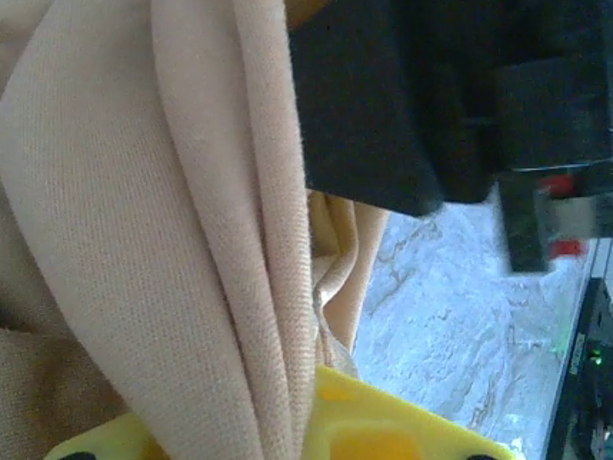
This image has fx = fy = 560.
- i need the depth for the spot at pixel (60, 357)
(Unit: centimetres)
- Around 12.8 centimetres.
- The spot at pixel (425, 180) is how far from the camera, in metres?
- 0.126 metres or so.
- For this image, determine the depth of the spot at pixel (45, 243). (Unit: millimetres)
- It's about 68 millimetres away.
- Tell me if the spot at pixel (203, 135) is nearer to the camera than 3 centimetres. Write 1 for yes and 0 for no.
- 0
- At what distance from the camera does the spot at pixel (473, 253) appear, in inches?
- Approximately 13.9 inches.
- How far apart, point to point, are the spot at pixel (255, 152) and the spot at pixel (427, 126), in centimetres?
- About 6.6 centimetres.
